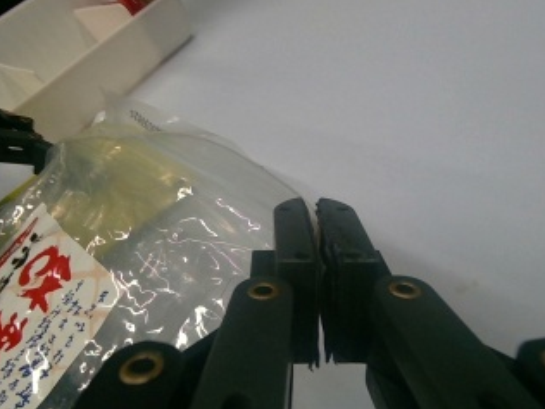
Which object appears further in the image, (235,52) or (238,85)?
(235,52)

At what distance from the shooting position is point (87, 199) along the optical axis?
8.87 inches

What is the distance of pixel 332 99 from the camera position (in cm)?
23.1

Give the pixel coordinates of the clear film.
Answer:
[173,230]

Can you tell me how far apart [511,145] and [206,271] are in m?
0.15

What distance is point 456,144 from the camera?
0.17 m

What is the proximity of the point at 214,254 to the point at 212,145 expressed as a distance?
8.7 cm

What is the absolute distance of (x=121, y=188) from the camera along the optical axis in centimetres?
22.6

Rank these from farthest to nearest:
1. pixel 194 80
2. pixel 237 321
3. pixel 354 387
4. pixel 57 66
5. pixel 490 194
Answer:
1. pixel 57 66
2. pixel 194 80
3. pixel 490 194
4. pixel 354 387
5. pixel 237 321

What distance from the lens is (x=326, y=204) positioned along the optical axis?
10.8cm

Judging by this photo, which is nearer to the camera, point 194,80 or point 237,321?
point 237,321

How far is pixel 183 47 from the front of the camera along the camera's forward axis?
0.39 meters

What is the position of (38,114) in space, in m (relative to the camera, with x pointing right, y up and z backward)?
(-0.193, 0.074, -0.310)

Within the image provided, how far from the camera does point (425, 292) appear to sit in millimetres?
70

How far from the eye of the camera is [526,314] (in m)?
0.12

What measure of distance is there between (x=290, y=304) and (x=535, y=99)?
17.2 cm

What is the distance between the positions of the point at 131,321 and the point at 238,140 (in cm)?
12.4

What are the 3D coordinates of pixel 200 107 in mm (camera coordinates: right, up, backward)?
(-55, 74, -287)
